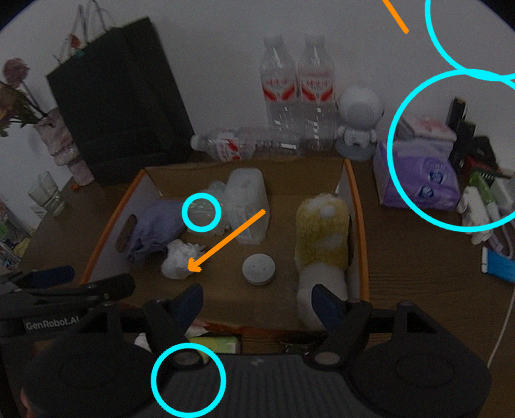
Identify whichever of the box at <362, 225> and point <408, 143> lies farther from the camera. point <408, 143>
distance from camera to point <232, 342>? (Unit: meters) about 0.232m
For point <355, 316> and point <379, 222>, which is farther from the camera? point <379, 222>
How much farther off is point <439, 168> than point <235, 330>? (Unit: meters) about 0.053m
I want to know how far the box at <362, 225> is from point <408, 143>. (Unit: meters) about 0.176m
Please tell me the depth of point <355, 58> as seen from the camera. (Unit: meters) about 0.310m
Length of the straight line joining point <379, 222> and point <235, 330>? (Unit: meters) about 0.243m
